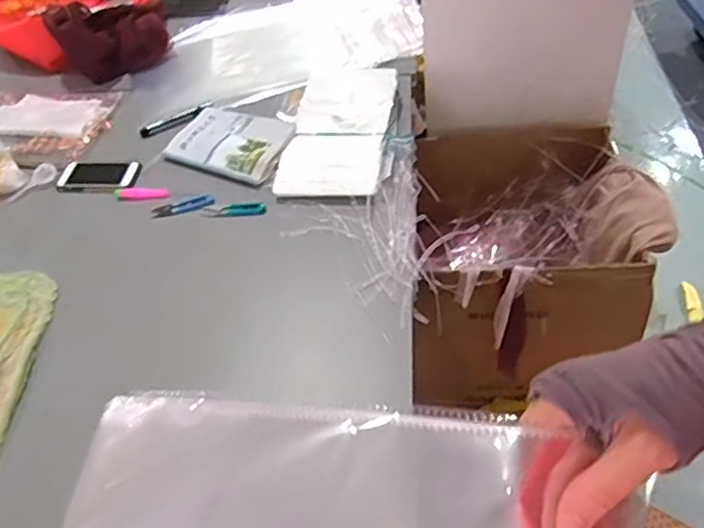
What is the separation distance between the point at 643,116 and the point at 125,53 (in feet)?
5.089

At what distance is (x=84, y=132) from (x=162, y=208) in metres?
0.270

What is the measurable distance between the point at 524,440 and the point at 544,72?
909 mm

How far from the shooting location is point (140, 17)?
4.106 ft

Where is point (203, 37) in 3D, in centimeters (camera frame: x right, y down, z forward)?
(-31.6, -48.1, 134.0)

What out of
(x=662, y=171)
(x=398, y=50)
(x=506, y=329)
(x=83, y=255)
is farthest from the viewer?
(x=662, y=171)

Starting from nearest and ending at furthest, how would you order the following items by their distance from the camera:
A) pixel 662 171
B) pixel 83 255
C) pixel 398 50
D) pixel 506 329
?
pixel 83 255 → pixel 506 329 → pixel 398 50 → pixel 662 171

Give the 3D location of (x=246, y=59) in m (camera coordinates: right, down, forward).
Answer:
(-0.217, -0.420, 1.297)

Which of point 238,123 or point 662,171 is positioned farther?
point 662,171

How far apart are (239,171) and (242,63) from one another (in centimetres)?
35.9

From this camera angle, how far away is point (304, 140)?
1080 millimetres

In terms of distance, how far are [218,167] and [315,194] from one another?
0.183 meters

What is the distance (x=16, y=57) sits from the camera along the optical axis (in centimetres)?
134.6

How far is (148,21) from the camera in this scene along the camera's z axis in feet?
4.147

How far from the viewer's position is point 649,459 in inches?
11.90

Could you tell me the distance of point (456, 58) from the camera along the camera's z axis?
3.597 ft

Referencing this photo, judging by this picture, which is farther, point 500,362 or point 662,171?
point 662,171

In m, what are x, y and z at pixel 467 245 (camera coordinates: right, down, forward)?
(0.237, -0.039, 1.298)

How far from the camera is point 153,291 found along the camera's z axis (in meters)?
0.935

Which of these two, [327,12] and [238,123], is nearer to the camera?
[238,123]

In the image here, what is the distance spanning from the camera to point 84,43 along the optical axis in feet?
4.085

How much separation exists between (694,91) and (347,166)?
1.631m

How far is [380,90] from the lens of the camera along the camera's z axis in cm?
112.9
